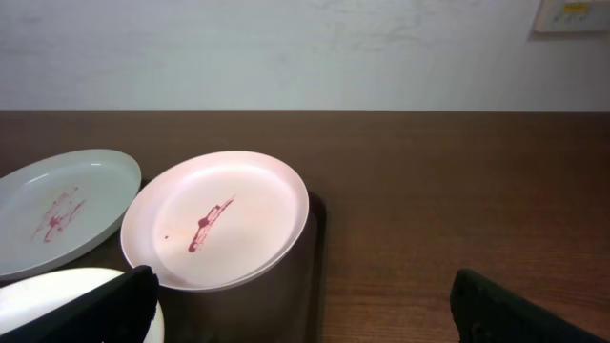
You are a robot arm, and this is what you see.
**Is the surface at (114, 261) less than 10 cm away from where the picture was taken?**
No.

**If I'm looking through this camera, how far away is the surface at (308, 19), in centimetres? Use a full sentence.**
The surface at (308, 19) sits 53.0 cm from the camera.

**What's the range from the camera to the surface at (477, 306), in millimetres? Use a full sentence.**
Relative to the camera, the surface at (477, 306) sits at a depth of 81 mm.

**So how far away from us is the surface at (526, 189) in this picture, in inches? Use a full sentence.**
The surface at (526, 189) has a depth from the camera of 15.2 in.

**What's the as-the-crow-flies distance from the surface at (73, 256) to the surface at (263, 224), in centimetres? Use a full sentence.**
Measured in 3D, the distance from the surface at (73, 256) to the surface at (263, 224) is 18.1 cm.

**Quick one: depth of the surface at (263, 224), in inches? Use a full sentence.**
Seen from the camera, the surface at (263, 224) lies at a depth of 12.7 in.

